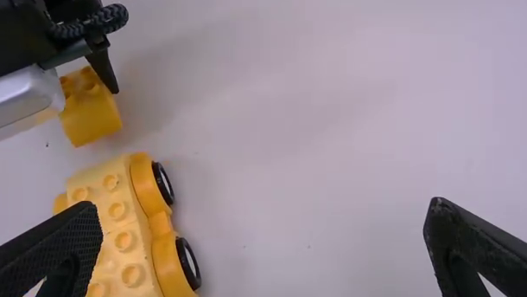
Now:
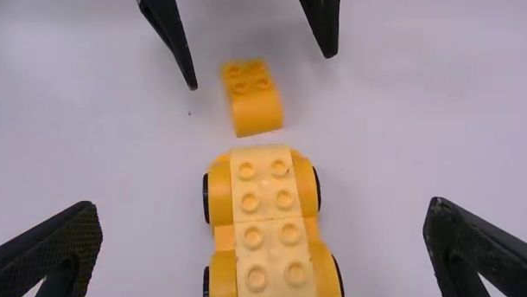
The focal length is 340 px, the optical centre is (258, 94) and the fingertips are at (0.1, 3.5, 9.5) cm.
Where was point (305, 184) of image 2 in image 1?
[145, 184]
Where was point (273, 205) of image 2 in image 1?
[108, 219]
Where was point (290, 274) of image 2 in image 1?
[126, 278]
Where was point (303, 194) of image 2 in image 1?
[145, 194]
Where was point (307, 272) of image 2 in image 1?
[142, 271]
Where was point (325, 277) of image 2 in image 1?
[167, 268]
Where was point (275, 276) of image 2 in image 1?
[111, 285]
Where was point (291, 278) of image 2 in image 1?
[127, 281]
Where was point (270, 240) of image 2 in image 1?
[107, 253]
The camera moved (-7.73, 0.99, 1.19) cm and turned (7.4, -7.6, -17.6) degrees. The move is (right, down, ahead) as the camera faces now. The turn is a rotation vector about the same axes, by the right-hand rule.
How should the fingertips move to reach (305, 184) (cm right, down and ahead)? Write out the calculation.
Same point in image 1: (145, 184)
Lens distortion: small
Corrected for the turn = (145, 184) rotated by (-7.4, 7.6, 17.6) degrees = (161, 195)
Disparity in x = 161 − 305 = -144 px
Pixels from centre = 161 − 258 = -97 px
Depth = (focal length × move right − pixels from centre × move ahead) / disparity = (340 × (-7.73) − (-97) × 1.19) / (-144) = (-2628.2 − (-115.43)) / (-144) = -2512.77 / (-144) = 17.4 cm
Right of the camera = (x − centre x) × depth / focal length = (305 − 258) × 17.4 / 340 = 2.4 cm
Down from the camera = (y − centre y) × depth / focal length = (184 − 94) × 17.4 / 340 = 4.6 cm
Offset = (right, down, depth) − fingertips = (2.4, 4.6, 17.4) − (0.1, 3.5, 9.5) = (2.3, 1.1, 7.9) cm
Between the fingers? no
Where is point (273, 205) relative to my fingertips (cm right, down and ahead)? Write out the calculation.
Same point in image 1: (108, 219)
Lens distortion: small
Corrected for the turn = (108, 219) rotated by (-7.4, 7.6, 17.6) degrees = (117, 217)
Disparity in x = 117 − 273 = -156 px
Pixels from centre = 117 − 258 = -141 px
Depth = (focal length × move right − pixels from centre × move ahead) / disparity = (340 × (-7.73) − (-141) × 1.19) / (-156) = (-2628.2 − (-167.79)) / (-156) = -2460.41 / (-156) = 15.8 cm
Right of the camera = (x − centre x) × depth / focal length = (273 − 258) × 15.8 / 340 = 0.7 cm
Down from the camera = (y − centre y) × depth / focal length = (205 − 94) × 15.8 / 340 = 5.2 cm
Offset = (right, down, depth) − fingertips = (0.7, 5.2, 15.8) − (0.1, 3.5, 9.5) = (0.6, 1.7, 6.3) cm
Between the fingers? no
